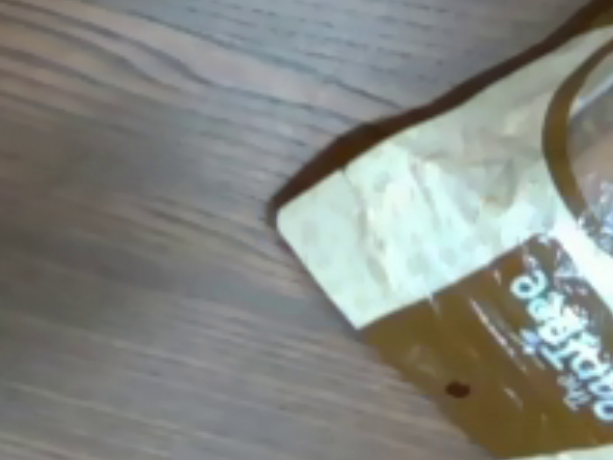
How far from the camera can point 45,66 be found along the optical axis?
29.7 cm

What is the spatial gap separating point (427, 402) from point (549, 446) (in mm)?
41

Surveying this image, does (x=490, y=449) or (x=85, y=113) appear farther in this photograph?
(x=490, y=449)

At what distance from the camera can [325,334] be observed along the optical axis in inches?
13.05

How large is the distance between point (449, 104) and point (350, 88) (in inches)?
1.29

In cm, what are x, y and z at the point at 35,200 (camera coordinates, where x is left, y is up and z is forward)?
(8.3, 0.9, 30.4)

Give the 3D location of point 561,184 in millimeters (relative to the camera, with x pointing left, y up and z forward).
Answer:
(-71, 14, 297)

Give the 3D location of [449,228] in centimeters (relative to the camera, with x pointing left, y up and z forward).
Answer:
(-4.0, 0.1, 30.0)

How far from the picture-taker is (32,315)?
31.1 cm

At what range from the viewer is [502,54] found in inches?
12.84

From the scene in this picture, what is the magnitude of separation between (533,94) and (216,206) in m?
0.103

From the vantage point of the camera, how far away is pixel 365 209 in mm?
308

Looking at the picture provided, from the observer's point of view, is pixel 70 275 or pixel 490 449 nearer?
pixel 70 275

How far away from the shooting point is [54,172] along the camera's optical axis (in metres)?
0.304

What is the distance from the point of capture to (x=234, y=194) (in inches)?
12.47

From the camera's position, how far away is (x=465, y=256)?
0.300 metres

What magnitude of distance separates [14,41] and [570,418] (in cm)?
19.7

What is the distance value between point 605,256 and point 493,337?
3.9 cm

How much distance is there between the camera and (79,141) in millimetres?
303

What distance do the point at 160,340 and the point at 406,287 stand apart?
0.256 ft

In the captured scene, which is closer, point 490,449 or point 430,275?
point 430,275
